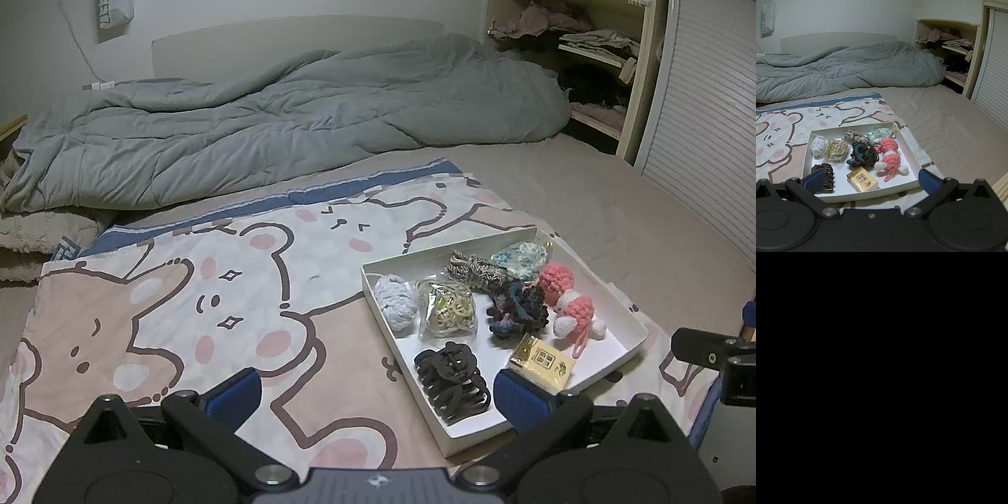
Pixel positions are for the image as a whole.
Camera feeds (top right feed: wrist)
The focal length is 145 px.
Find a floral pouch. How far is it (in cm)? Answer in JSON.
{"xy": [880, 134], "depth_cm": 50.9}
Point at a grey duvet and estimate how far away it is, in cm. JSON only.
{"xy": [831, 74], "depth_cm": 87.8}
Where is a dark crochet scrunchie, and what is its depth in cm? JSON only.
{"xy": [863, 155], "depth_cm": 40.5}
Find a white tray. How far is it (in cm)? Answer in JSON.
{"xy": [901, 140], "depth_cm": 49.2}
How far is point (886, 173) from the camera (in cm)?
41.4
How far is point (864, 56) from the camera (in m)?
1.069
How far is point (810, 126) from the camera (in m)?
0.588
